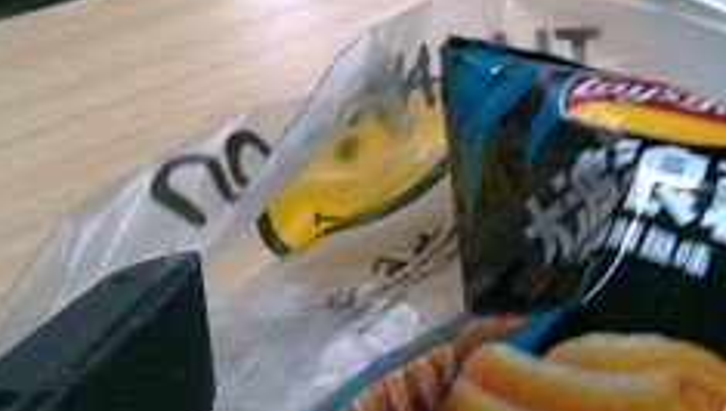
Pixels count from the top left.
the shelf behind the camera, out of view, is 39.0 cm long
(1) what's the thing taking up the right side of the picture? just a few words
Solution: a bag of lay's chips
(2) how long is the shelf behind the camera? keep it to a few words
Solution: 39.0 cm
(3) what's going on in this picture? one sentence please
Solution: a dark lay's chip bag sits with a see-through plastic bag with black and yellow printing on a light wood-look surface, with a black gripper part at the lower left.
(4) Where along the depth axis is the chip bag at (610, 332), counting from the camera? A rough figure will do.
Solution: Around 5 inches.
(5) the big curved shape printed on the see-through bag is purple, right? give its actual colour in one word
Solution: yellow
